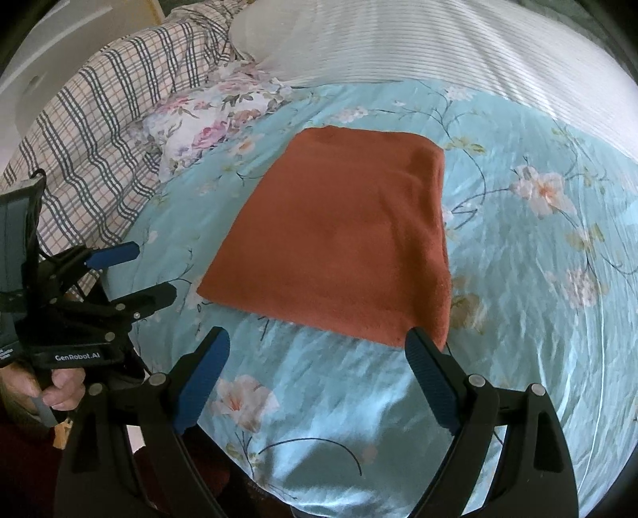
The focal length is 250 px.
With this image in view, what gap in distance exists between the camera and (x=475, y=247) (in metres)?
0.209

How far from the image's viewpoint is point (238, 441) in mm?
163

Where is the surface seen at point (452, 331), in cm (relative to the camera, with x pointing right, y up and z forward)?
(11.1, -5.5, 17.1)

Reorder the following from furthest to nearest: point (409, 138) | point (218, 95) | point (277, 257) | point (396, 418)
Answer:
point (218, 95) → point (409, 138) → point (277, 257) → point (396, 418)

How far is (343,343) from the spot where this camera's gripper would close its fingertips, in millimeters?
74

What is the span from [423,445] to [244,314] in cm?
19.6

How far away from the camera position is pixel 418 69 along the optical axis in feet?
1.230

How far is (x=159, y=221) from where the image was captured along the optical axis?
1.350 feet

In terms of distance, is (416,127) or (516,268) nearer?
(516,268)

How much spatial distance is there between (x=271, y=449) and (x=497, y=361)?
0.187 meters

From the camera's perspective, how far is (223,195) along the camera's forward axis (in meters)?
0.389

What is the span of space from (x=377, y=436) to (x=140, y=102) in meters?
0.794

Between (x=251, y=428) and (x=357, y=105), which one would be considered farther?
(x=357, y=105)

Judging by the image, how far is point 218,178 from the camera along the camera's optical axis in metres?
0.433

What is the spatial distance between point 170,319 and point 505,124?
0.597 m

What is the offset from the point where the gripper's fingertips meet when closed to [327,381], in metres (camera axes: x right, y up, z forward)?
(0.008, -0.055, 0.046)

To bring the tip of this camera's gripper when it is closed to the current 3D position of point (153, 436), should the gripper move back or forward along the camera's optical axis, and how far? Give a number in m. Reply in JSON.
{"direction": "back", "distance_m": 0.086}

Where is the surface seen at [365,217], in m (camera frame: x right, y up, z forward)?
(0.046, 0.043, 0.220)

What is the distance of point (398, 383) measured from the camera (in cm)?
16.1

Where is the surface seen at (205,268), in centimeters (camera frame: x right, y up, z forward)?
(-14.0, -0.7, 29.0)

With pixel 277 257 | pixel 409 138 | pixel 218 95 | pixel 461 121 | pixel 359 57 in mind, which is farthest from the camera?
pixel 218 95

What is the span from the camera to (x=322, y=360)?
18.7 centimetres

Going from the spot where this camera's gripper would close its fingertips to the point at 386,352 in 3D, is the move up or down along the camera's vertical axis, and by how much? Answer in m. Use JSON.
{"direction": "down", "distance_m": 0.034}

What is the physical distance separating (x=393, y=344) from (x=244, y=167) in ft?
1.311

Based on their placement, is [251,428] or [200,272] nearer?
[251,428]

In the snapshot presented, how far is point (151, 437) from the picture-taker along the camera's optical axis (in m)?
0.043

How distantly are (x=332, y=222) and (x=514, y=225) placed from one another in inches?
8.11
